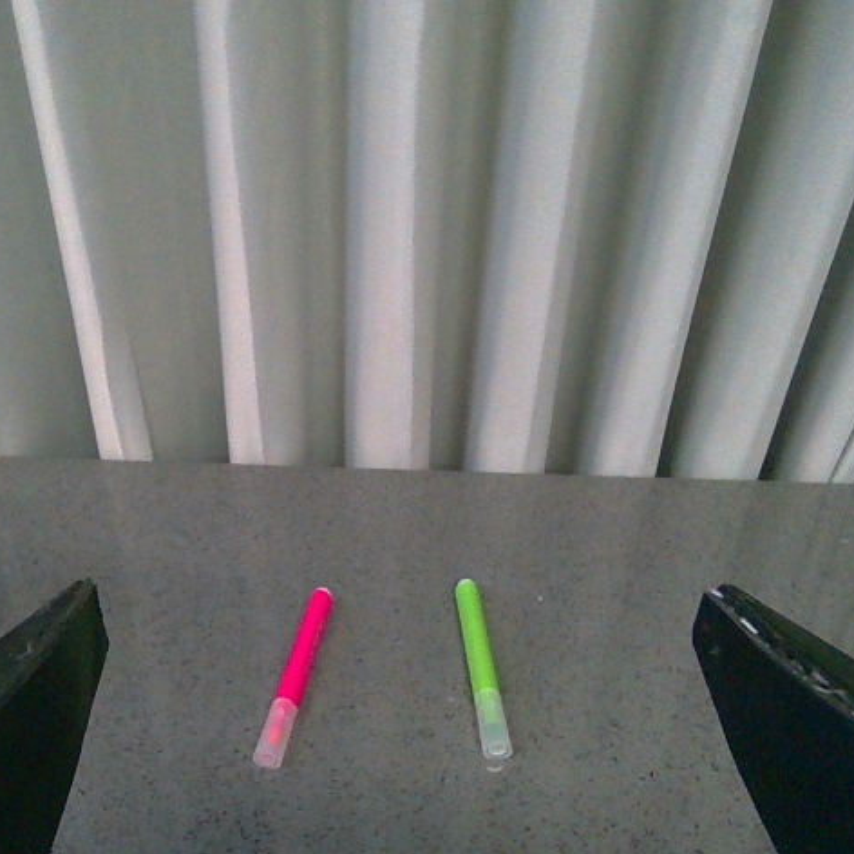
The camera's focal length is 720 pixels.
left/right distance from the fingertips to the green marker Answer: Estimate: 0.082 m right.
Where do I need to move, side to side and up and down, to be pointing at the pink pen? Answer: Shift 0.029 m left and 0.261 m down.
How far should I advance the hand so its fingertips are level with the pink pen? Answer: 0.214 m more.
Along the approach axis only, how far from the fingertips to the green marker? Answer: I'd say 0.223 m.
